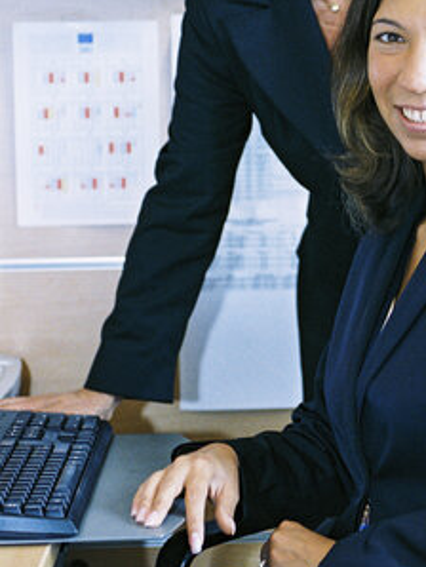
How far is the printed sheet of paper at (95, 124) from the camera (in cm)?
194.1
